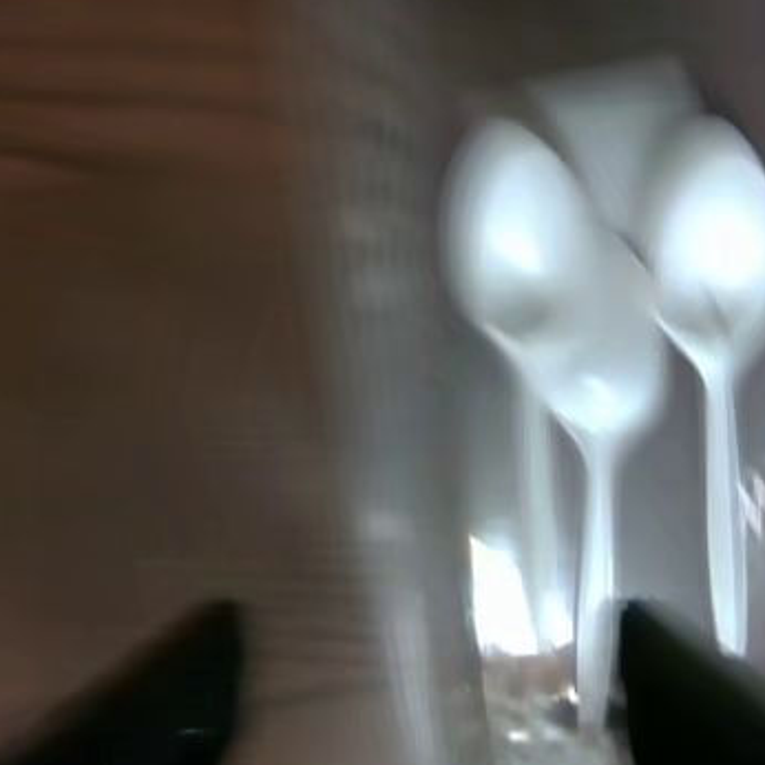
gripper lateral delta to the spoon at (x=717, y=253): right 9 centimeters
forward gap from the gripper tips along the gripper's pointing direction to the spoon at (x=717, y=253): 14 centimeters
